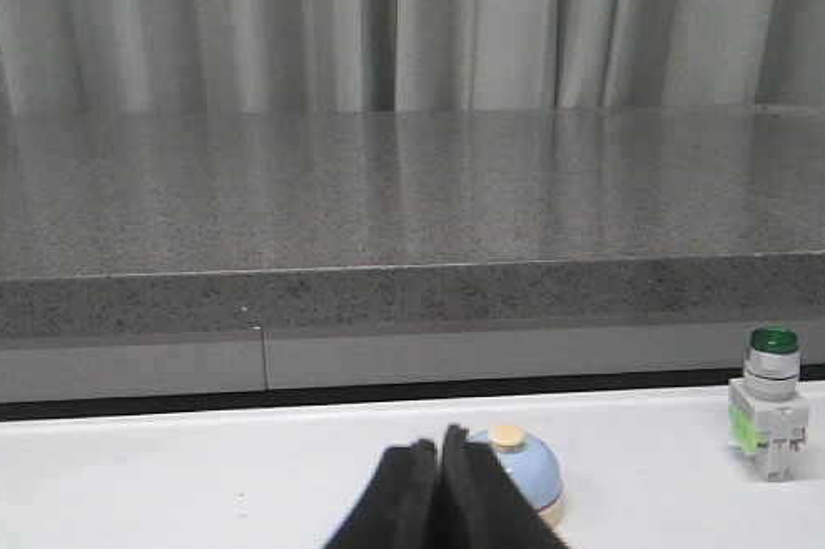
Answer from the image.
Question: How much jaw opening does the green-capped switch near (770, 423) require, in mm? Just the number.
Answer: 41

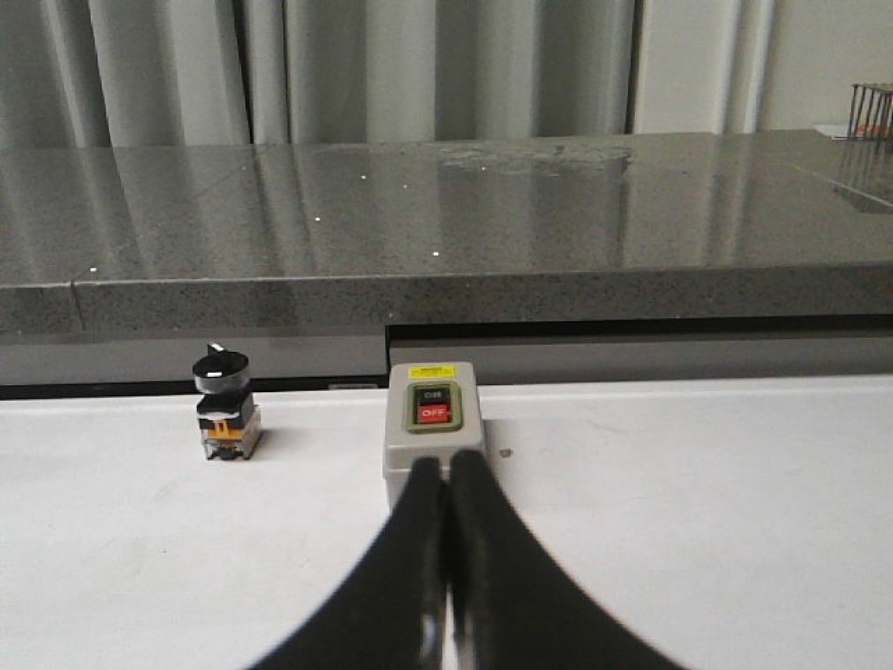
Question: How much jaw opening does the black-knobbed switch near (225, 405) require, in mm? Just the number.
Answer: 34

